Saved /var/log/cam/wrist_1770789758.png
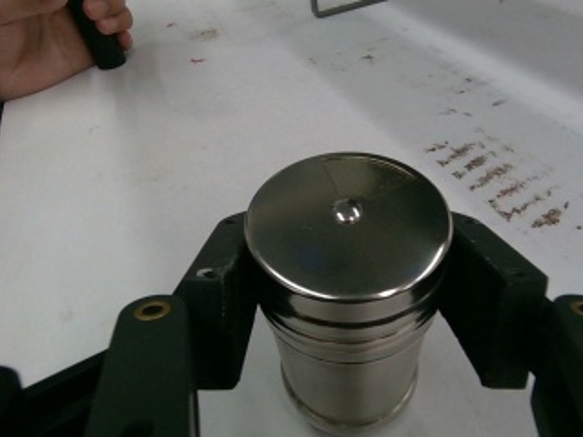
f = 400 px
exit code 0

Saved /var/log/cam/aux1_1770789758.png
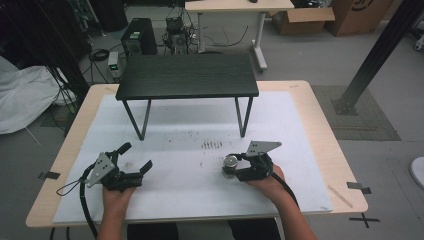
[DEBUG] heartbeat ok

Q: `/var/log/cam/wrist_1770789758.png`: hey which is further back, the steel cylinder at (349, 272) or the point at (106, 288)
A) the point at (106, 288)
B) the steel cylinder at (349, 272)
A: A
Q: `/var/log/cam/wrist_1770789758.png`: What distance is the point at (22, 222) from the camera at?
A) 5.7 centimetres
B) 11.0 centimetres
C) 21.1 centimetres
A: C
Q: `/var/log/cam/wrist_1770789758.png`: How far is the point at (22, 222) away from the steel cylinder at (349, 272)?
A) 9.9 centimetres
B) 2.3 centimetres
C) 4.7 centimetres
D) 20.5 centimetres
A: D
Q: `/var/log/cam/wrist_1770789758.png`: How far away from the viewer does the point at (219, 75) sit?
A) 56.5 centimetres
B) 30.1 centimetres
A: B
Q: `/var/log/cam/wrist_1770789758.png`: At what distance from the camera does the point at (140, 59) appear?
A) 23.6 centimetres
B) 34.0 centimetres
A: B
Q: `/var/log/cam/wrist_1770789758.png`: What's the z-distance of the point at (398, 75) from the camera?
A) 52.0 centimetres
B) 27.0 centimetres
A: B
